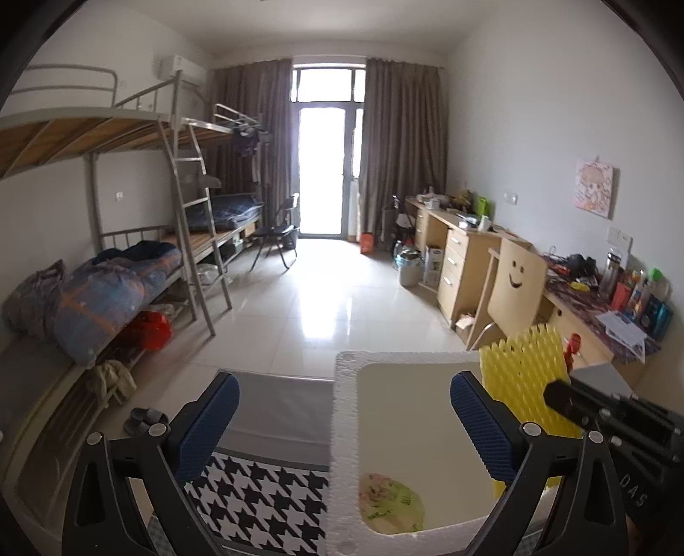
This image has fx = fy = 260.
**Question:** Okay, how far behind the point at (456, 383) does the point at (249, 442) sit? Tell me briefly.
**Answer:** That's about 19 cm.

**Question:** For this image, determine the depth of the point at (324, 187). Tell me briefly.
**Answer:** Looks like 347 cm.

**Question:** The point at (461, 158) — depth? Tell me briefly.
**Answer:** 263 cm, roughly.

